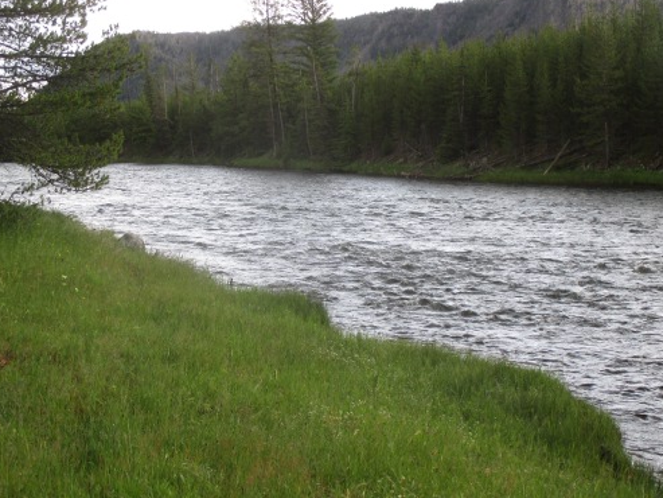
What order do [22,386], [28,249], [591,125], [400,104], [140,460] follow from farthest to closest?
[400,104] > [591,125] > [28,249] > [22,386] > [140,460]

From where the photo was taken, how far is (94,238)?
1683 cm

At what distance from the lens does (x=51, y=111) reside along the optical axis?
47.3 ft

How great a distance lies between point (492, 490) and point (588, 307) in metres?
11.0

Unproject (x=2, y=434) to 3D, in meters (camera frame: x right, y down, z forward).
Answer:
(-2.57, 1.44, 5.97)

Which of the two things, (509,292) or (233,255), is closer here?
(509,292)

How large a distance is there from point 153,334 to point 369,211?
86.7ft

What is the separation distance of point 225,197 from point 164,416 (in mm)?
38168

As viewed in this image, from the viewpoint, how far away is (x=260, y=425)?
6914 mm

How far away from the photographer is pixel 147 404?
710cm

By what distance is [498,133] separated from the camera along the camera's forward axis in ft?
216

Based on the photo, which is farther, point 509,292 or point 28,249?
point 509,292

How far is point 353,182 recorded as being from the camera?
58267mm

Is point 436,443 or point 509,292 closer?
point 436,443

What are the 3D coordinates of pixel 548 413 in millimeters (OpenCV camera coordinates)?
(2666, 2029, 9321)

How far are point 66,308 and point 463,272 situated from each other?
40.2ft

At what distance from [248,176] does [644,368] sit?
182ft

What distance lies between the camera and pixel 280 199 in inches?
1673

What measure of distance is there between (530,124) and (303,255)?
4497cm

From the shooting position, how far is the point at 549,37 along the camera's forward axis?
66.5 metres

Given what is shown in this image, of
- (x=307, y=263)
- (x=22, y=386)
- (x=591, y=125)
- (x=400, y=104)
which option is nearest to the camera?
(x=22, y=386)

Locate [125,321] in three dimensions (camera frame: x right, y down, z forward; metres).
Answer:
(-2.74, 0.96, 10.20)

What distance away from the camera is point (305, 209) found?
37.2 metres
